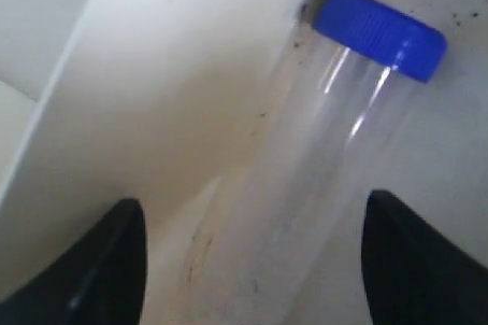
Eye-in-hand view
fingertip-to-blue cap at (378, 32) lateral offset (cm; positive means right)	+3.1
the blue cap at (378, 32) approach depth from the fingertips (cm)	2.9
